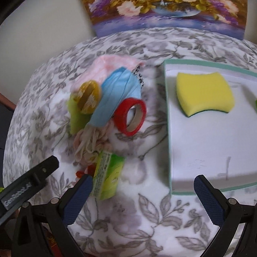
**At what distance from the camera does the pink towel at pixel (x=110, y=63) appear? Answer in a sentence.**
It's 195 mm away.

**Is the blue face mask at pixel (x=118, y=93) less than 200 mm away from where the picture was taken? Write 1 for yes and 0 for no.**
1

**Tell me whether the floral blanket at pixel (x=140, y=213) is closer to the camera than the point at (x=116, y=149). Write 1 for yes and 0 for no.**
1

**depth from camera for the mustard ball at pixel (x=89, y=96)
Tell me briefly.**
158 mm from the camera.

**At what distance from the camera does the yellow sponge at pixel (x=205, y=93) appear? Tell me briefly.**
About 154 mm from the camera.

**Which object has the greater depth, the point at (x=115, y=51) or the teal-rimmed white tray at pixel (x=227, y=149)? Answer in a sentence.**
The point at (x=115, y=51) is more distant.

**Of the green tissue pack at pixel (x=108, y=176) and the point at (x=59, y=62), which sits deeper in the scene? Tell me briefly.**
Looks like the point at (x=59, y=62).

